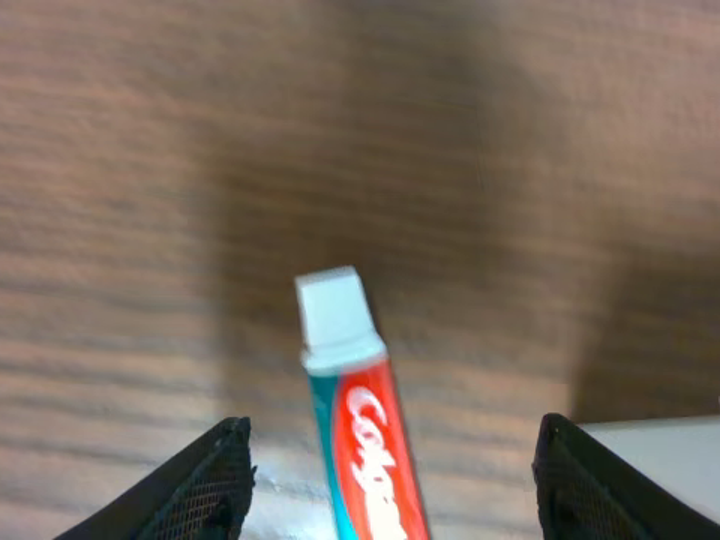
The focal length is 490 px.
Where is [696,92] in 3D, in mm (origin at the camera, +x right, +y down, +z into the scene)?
(110, -58, 152)

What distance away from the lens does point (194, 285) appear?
0.138 meters

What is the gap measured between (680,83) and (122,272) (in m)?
0.181

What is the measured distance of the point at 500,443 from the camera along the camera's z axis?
14.4cm

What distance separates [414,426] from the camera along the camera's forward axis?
142mm

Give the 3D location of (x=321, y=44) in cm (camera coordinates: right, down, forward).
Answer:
(-1.1, -6.6, 14.3)

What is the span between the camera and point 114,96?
138mm

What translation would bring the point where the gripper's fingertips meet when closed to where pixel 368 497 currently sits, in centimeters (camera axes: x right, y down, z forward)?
(-0.1, 2.6, 3.3)

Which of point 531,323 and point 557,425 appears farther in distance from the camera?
point 531,323

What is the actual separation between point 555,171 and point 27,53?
0.506 ft

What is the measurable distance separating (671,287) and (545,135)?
0.063 meters

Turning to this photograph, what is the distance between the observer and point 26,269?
135 millimetres

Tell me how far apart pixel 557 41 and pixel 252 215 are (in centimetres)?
10.8

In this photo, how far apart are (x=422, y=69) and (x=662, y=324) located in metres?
0.109

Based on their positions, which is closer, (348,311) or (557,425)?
(557,425)

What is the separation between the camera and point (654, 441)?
14.7 centimetres

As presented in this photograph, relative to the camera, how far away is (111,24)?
0.454 feet

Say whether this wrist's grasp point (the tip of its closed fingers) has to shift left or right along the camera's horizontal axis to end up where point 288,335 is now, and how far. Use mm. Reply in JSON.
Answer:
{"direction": "left", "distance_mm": 24}

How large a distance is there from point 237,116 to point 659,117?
13.1 centimetres

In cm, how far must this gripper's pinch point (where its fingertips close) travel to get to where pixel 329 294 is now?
5.1

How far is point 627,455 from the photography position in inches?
5.73

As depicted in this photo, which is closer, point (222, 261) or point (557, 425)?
point (557, 425)

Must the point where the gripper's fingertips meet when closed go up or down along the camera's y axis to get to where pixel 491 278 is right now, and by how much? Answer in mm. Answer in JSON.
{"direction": "up", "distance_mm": 31}

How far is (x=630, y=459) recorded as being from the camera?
0.146 metres

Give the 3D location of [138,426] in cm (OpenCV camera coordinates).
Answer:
(-6.1, 4.3, 13.6)
